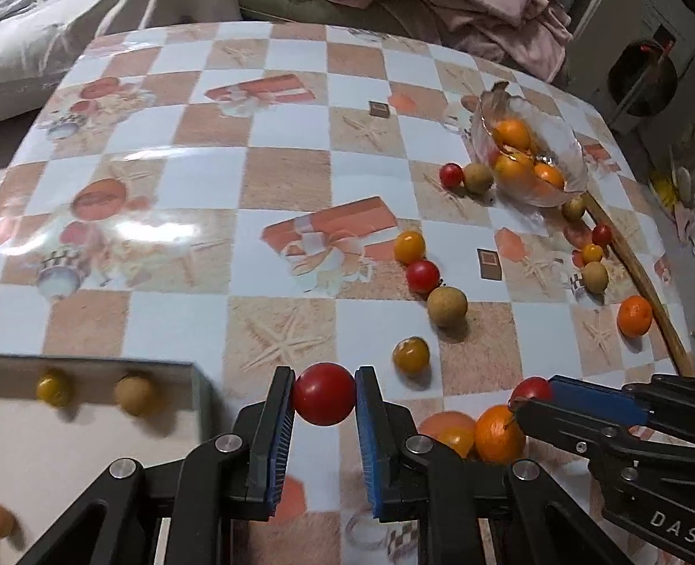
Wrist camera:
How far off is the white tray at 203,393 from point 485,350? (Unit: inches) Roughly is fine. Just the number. 7
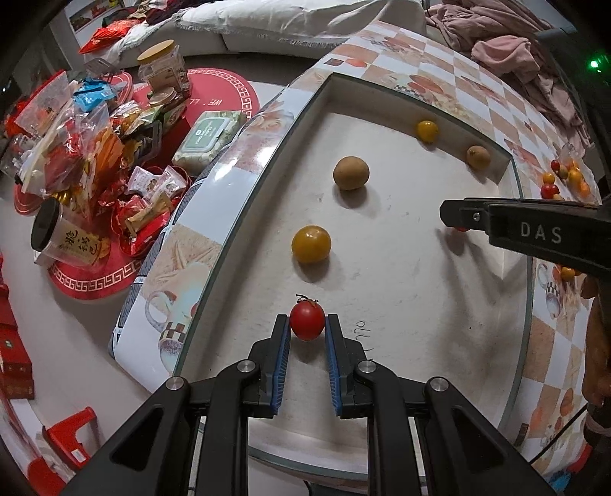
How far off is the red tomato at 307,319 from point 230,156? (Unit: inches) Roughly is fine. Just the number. 6
